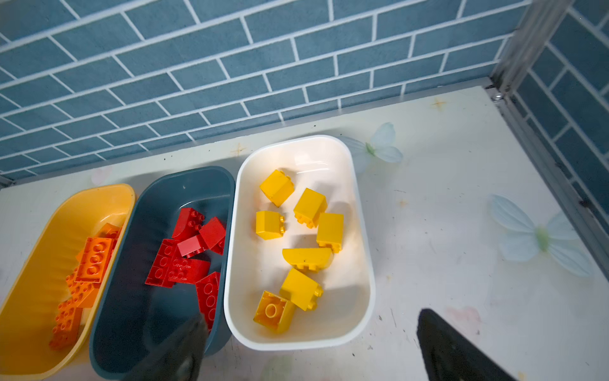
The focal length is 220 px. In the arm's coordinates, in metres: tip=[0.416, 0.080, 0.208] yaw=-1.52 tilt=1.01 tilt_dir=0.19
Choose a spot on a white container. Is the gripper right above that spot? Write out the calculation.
White container: at (314, 159)
Spot straight below the gripper: (343, 326)
Error right in the picture ~ -0.025 m
Error up in the picture ~ 0.221 m
Picture right, in the arm's axes = (cos(yaw), sin(yaw)) = (cos(-1.52), sin(-1.52)) = (0.051, -0.999)
Picture up, in the arm's axes = (-sin(yaw), cos(yaw)) = (0.999, 0.051)
Move = error right * picture right + error up * picture up = -0.025 * (0.051, -0.999) + 0.221 * (0.999, 0.051) = (0.220, 0.036) m
New position = tip + move = (0.416, 0.080) + (0.220, 0.036) = (0.636, 0.116) m
Distance to move = sqrt(0.220**2 + 0.036**2) = 0.223 m
Lined up (within 0.02 m)? 0.223 >= 0.02, so no
